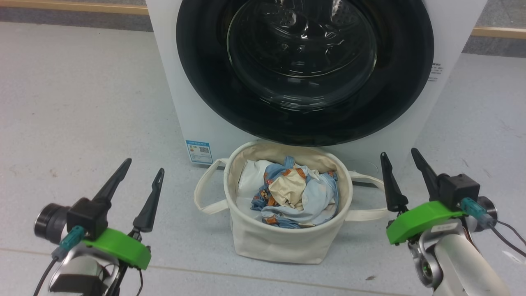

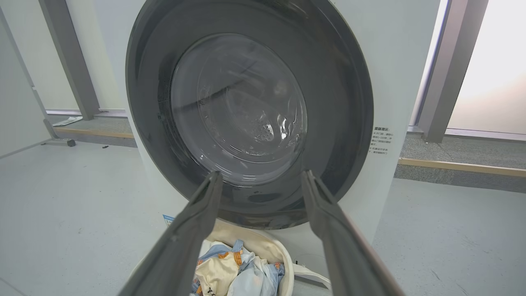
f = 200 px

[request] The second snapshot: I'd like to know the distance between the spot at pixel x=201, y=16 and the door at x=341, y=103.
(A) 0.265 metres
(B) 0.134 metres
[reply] A
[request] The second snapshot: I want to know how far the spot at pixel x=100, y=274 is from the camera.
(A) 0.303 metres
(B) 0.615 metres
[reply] B
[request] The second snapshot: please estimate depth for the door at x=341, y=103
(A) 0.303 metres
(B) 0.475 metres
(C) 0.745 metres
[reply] A
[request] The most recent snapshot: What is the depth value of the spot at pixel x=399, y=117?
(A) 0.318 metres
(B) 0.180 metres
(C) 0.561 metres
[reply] A
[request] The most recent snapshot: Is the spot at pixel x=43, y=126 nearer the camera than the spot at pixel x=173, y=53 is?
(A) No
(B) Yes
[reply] A
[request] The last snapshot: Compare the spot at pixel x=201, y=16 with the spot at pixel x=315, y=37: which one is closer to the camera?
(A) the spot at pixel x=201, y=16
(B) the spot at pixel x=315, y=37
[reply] B
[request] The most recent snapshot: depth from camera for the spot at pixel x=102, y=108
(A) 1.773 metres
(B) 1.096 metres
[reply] A
